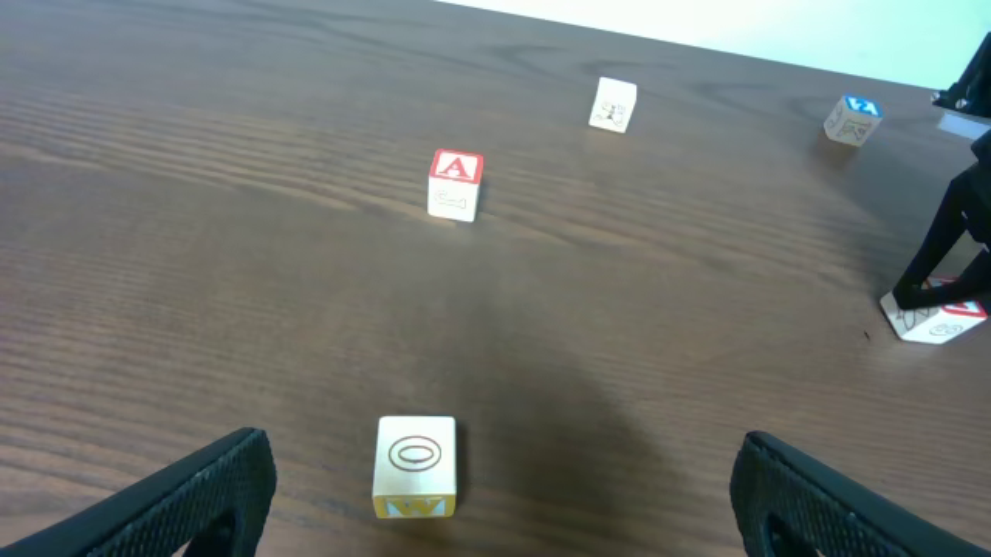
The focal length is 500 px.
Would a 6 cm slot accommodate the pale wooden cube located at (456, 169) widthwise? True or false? true
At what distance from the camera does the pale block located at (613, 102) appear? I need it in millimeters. 394 mm
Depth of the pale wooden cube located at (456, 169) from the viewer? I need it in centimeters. 29.7 cm
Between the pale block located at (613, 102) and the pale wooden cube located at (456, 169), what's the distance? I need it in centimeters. 16.7 cm
